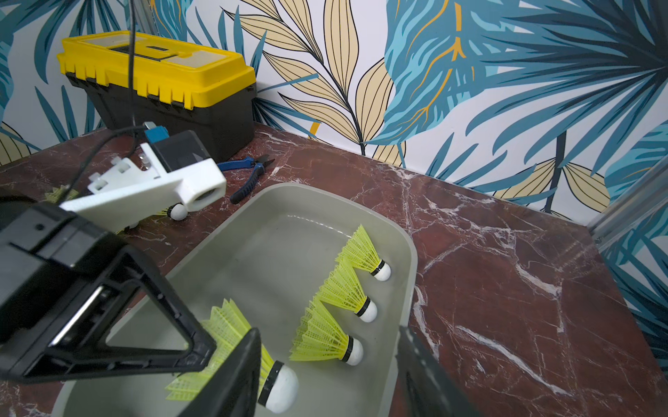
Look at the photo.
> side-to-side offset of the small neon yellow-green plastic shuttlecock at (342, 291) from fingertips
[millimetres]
right: 15
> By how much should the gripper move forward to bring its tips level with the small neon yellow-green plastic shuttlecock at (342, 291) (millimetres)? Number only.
153
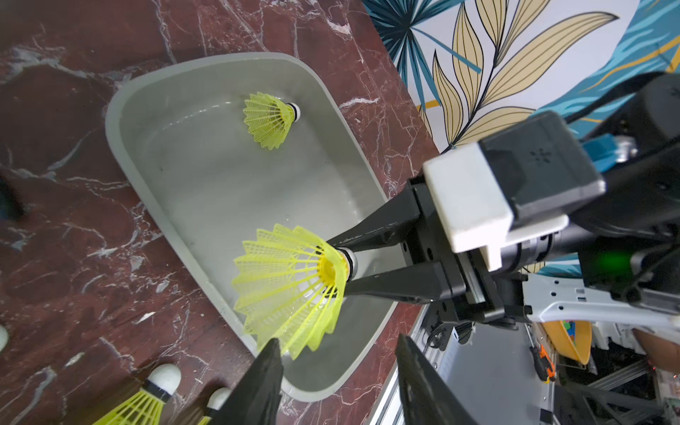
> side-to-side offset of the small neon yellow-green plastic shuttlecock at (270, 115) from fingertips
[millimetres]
left: 92
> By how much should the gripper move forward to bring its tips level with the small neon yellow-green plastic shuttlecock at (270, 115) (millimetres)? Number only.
277
